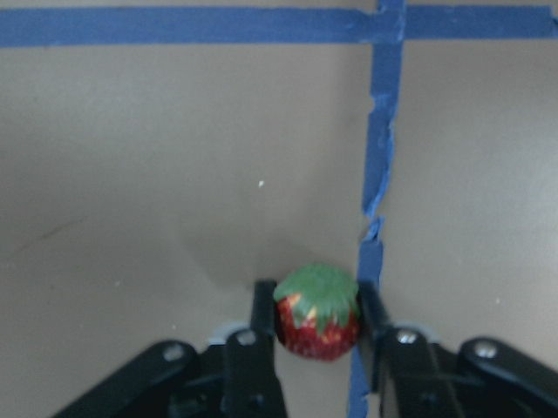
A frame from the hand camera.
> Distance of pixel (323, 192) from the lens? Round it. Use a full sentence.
Along the camera's viewing axis, pixel (323, 192) is 0.14 m out.
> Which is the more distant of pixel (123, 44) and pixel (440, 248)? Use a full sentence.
Of the pair pixel (123, 44) and pixel (440, 248), the one farther out is pixel (440, 248).
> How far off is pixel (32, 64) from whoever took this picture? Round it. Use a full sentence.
Pixel (32, 64) is at a depth of 0.11 m.
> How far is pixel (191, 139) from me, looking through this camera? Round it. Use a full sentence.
Relative to the camera, pixel (191, 139) sits at a depth of 0.13 m.
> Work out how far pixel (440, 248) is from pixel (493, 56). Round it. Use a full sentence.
The distance of pixel (440, 248) from pixel (493, 56) is about 0.07 m.
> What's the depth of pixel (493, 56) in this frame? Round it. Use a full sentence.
Pixel (493, 56) is at a depth of 0.13 m.
